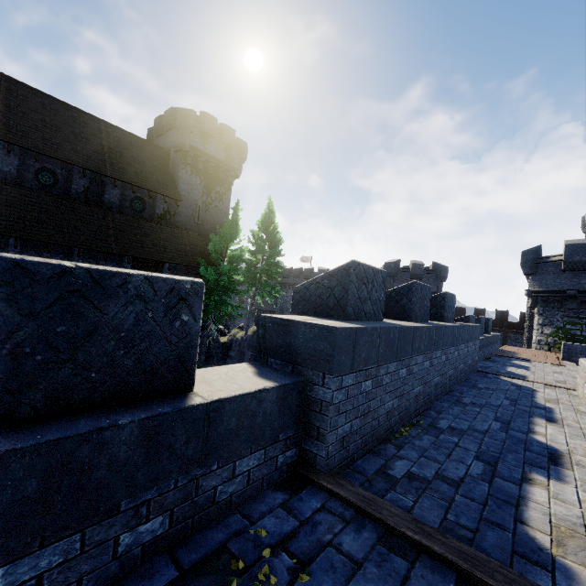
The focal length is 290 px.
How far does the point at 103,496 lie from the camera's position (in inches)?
71.9

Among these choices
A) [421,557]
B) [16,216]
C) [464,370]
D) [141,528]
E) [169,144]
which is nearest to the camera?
[141,528]

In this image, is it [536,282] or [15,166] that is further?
[536,282]

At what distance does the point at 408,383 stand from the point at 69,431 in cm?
482

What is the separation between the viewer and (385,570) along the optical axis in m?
2.17

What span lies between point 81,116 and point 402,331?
30.3 metres

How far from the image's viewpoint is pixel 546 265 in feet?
71.8

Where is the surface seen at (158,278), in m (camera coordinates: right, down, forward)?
(-1.05, -0.11, 2.29)

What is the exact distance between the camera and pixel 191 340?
2.53 meters

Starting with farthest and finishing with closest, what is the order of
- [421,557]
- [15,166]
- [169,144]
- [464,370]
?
[169,144]
[15,166]
[464,370]
[421,557]

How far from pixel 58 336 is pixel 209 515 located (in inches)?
74.0

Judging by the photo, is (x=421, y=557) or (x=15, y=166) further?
(x=15, y=166)

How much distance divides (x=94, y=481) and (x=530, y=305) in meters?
29.0

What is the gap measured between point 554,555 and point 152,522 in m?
3.35

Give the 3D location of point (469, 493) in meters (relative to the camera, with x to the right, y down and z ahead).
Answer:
(1.95, 2.22, 3.24)

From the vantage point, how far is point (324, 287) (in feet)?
16.3

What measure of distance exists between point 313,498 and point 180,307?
2.27m

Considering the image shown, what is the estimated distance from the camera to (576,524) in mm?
2920

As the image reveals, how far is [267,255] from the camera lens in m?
28.3

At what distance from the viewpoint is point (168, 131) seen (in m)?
28.5

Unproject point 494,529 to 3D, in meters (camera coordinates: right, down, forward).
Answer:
(1.88, 2.20, 2.72)

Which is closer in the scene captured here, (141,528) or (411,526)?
(141,528)

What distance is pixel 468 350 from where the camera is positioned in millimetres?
9188
